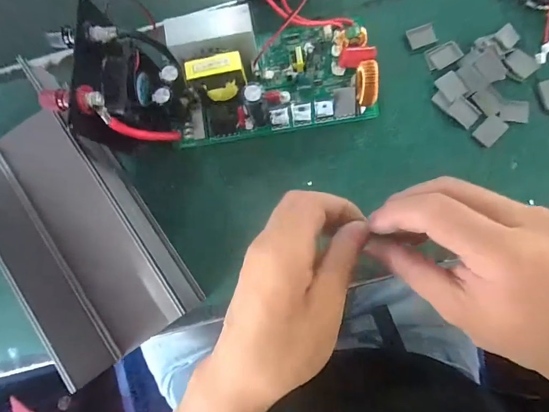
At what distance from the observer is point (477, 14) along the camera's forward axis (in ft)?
1.016

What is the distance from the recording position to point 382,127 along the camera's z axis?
0.309m

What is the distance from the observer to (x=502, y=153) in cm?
30.2

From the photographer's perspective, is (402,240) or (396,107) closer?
(402,240)

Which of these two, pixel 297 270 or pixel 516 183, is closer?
pixel 297 270

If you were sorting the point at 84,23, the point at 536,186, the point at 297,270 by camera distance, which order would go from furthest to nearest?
the point at 536,186 → the point at 84,23 → the point at 297,270

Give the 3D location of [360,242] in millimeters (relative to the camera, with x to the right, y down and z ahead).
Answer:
(53, 22, 214)

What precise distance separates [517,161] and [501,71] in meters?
0.079

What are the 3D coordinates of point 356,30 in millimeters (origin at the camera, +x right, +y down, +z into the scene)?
(70, -151, 294)

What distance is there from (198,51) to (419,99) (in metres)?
0.196

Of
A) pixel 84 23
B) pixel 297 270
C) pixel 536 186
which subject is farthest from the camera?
pixel 536 186

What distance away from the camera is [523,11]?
30.6 cm

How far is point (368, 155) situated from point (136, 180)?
0.209 metres

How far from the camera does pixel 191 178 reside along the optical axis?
12.20 inches

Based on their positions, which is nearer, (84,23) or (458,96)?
(84,23)

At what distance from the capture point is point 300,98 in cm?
30.7

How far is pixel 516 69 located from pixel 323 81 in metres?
0.166

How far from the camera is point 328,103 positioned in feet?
0.954

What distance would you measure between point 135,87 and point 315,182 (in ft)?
0.554

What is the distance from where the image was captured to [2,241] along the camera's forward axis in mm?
340

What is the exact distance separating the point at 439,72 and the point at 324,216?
0.199m

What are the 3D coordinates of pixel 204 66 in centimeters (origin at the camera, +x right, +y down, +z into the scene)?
(-5.5, -10.8, 26.3)

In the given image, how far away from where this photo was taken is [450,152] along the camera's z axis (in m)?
0.305
